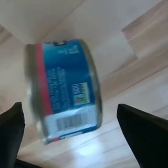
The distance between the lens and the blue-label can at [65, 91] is 0.089 meters.
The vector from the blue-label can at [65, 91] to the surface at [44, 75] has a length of 0.015 meters.
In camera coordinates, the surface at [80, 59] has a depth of 0.097 meters.
